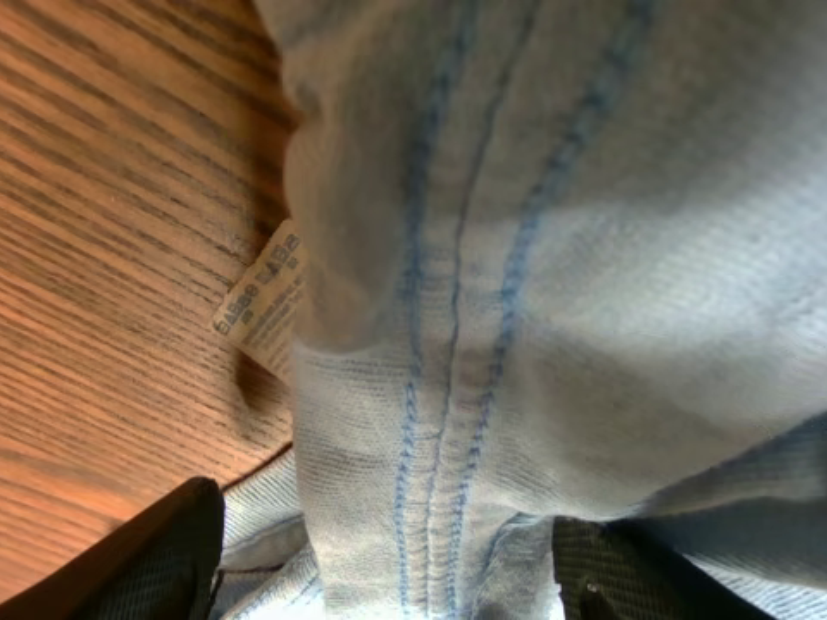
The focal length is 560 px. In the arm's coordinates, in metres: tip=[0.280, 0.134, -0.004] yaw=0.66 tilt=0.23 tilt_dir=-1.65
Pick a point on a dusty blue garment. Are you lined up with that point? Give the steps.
Dusty blue garment: pixel (617, 186)
Where the gripper would land: (389, 509)
Error right in the picture: about 0.021 m
Error up in the picture: about 0.063 m
Picture right, in the arm's axes = (cos(yaw), sin(yaw)) = (cos(0.66), sin(0.66)) = (0.790, 0.613)
Picture up, in the arm's axes = (-sin(yaw), cos(yaw)) = (-0.613, 0.790)
Move = error right * picture right + error up * picture up = 0.021 * (0.790, 0.613) + 0.063 * (-0.613, 0.790) = (-0.022, 0.063) m
Target = tip + move = (0.280, 0.134) + (-0.022, 0.063) = (0.258, 0.197) m
Distance to move = sqrt((-0.022)^2 + 0.063^2) = 0.067 m
Lined up (within 0.02 m)? 0.067 >= 0.02, so no
